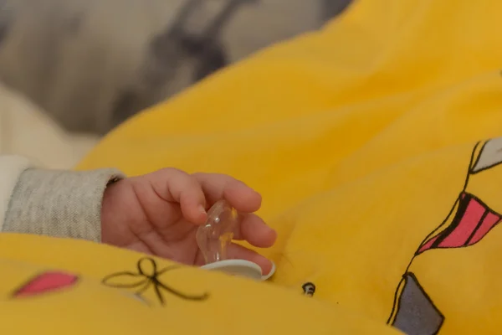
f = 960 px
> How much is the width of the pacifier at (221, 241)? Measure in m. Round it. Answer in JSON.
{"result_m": 0.03}
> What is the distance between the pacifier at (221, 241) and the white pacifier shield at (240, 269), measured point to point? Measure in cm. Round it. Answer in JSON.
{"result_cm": 3}
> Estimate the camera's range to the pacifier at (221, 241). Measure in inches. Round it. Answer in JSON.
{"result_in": 16}
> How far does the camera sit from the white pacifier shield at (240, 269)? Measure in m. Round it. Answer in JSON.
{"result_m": 0.38}
